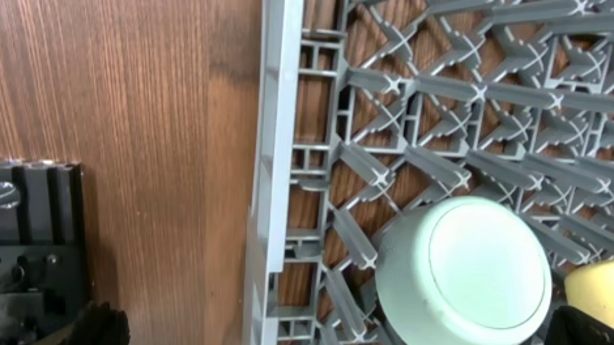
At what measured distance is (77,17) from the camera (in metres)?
0.284

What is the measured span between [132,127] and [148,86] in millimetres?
31

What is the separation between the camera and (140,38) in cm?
29.2

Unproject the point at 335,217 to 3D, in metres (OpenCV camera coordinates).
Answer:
(0.022, 0.035, 0.325)

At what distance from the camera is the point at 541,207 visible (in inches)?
14.13

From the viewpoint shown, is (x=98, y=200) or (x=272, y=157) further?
(x=98, y=200)

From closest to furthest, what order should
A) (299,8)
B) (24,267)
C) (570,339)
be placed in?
1. (570,339)
2. (299,8)
3. (24,267)

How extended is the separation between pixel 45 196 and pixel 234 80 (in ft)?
0.490

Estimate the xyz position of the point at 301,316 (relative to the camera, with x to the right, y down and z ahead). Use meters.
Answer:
(-0.004, 0.118, 0.345)

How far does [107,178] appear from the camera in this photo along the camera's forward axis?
1.027ft

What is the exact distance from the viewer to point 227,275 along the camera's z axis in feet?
1.130

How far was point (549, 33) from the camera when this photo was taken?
0.313 meters

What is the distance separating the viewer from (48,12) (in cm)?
28.2

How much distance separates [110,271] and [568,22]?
0.394 m

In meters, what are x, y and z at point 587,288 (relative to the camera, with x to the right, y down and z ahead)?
(0.185, 0.076, 0.263)

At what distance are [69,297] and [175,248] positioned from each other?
7.6 cm

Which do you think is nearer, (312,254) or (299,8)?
(299,8)

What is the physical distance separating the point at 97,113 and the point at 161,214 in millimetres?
84

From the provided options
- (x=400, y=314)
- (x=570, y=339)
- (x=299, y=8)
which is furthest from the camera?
(x=400, y=314)

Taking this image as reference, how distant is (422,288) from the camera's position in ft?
0.818

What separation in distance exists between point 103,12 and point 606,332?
0.313 m

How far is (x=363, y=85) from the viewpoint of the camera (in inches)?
11.43

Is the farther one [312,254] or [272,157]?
[312,254]
